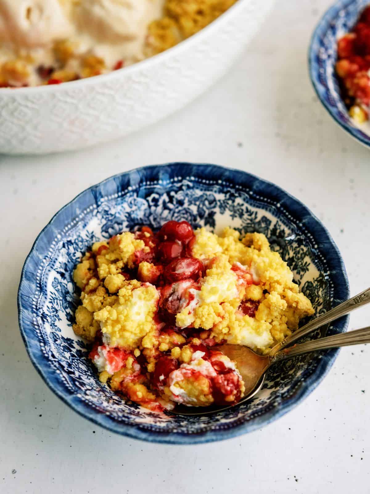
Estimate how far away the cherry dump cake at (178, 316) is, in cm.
37.2
